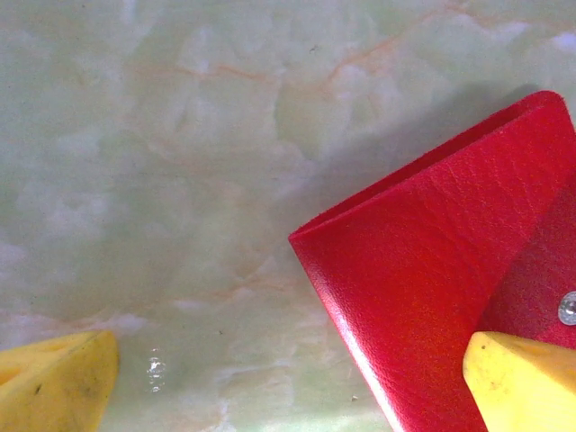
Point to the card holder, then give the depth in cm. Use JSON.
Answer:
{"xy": [432, 270], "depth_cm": 8.6}

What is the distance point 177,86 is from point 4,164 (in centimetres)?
4.8

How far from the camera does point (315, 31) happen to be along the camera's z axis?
0.306 feet

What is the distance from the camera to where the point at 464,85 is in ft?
0.324

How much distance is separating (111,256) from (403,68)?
94 millimetres

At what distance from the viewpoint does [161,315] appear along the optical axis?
3.76 inches

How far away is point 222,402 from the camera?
99 mm

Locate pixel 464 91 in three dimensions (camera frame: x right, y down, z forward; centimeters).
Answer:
(5.0, -3.5, 9.9)

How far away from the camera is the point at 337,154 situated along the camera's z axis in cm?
9.7

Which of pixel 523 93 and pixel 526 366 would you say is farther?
pixel 523 93

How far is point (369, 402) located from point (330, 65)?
0.318 ft

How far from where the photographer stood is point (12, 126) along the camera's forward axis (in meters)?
0.088

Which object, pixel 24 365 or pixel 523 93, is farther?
pixel 523 93

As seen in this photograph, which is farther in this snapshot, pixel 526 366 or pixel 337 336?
pixel 337 336

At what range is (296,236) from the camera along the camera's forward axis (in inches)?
3.43

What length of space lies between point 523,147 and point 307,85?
0.182 ft

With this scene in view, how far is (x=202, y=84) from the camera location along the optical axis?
0.301ft

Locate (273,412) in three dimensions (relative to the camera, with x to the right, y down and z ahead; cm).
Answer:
(-0.4, 5.7, 10.1)
